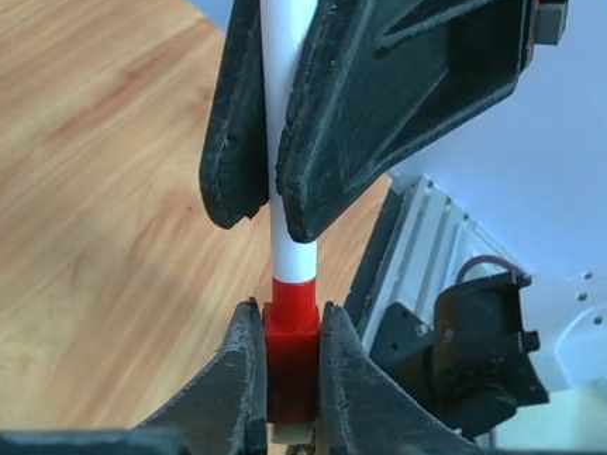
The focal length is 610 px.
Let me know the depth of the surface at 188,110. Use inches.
21
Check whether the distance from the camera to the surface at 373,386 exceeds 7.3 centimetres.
Yes.
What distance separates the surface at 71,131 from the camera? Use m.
0.45
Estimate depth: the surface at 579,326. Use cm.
36
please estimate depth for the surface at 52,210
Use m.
0.40
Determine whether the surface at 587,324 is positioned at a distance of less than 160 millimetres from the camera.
No.
